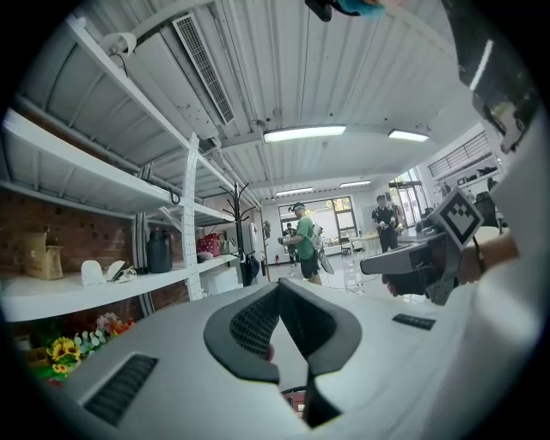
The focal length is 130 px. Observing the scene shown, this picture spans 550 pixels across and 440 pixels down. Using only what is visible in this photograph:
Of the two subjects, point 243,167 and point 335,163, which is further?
point 335,163

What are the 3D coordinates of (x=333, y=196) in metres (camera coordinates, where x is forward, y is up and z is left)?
(4.896, 0.914, -2.235)

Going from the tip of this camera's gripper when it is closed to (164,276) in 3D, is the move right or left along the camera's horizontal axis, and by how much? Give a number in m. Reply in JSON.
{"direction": "left", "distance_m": 0.532}

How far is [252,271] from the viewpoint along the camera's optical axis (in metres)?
1.115

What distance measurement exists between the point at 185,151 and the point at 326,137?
246.6 cm

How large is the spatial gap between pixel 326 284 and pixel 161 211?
293.6 centimetres

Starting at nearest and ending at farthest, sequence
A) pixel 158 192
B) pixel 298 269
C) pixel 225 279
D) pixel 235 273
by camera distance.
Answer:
pixel 158 192 < pixel 225 279 < pixel 235 273 < pixel 298 269

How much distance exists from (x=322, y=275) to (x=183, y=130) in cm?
393.0

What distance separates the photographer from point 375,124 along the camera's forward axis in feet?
5.801

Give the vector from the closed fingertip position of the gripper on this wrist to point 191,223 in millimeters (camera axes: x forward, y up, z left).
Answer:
(621, 24, 556)

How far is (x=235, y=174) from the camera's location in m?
2.487

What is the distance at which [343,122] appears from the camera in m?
1.801

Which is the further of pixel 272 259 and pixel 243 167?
pixel 272 259

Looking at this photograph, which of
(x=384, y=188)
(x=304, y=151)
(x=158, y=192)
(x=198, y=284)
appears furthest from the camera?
(x=384, y=188)

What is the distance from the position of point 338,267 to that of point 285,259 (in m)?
1.957

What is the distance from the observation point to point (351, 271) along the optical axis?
2.955 metres

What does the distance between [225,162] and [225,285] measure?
6.091 ft

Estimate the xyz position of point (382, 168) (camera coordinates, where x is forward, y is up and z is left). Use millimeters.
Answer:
(3723, 1806, -3756)

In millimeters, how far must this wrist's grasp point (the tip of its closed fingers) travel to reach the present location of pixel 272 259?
4923

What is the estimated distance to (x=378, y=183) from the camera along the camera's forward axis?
4655 mm

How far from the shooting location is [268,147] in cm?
235.4

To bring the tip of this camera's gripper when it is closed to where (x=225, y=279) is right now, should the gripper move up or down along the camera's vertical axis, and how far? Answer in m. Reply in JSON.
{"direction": "down", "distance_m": 0.554}

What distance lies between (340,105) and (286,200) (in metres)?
3.736

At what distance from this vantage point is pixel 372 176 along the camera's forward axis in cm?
407.0

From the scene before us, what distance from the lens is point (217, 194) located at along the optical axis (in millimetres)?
1738

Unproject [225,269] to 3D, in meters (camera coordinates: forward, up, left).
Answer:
(1.316, -0.554, 0.575)

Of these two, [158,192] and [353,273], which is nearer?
[158,192]
